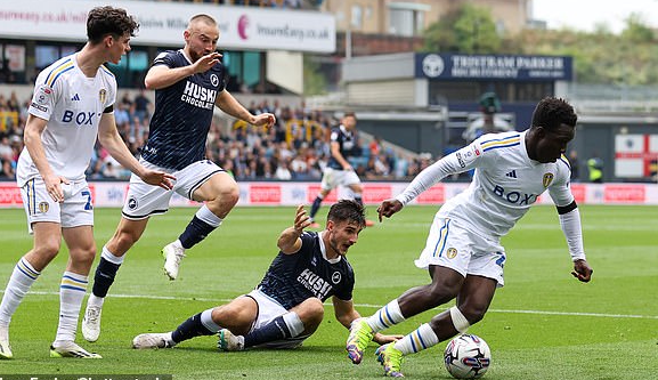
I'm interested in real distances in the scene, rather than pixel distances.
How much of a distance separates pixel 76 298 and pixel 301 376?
262 cm

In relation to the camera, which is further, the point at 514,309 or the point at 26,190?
the point at 514,309

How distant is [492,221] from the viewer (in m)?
17.7

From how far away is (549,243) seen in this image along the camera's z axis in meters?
47.2

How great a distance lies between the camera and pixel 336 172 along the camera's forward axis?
53.2 m

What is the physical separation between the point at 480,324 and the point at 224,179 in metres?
3.16

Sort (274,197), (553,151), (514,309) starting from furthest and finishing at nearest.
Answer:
(274,197) > (514,309) > (553,151)

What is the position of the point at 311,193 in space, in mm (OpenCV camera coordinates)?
(-526, 105, 78936)

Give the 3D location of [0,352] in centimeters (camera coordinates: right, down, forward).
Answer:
(-221, 109, 1723)

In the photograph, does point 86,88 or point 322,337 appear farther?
point 322,337

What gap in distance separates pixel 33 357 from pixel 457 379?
3052mm

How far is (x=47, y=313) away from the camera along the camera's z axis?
23.9 meters

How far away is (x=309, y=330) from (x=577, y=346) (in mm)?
2574

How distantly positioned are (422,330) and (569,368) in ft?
4.41

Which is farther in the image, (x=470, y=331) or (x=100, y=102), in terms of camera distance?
(x=470, y=331)

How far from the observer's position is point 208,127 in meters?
21.7

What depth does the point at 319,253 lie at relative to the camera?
19.1m

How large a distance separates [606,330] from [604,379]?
239 inches

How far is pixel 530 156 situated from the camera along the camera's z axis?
17.3 m

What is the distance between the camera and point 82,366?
16.7 m

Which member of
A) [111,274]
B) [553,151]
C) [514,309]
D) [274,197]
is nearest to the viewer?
[553,151]

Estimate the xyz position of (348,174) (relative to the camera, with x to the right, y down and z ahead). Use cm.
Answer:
(40, -33, 5313)

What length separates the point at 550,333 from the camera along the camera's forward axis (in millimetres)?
22105
